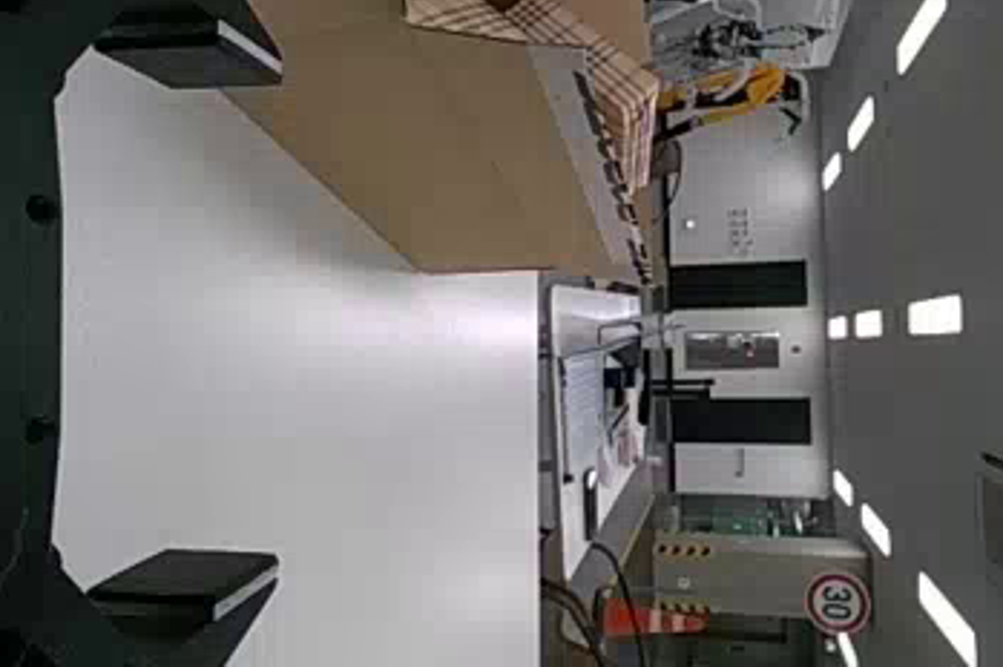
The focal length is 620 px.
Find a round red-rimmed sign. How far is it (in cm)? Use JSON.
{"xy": [840, 599], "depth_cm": 454.1}
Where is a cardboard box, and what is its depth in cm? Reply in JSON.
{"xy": [501, 185], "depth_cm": 34.7}
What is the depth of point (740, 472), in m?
10.232
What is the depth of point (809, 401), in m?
10.055
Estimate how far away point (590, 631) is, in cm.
176.9
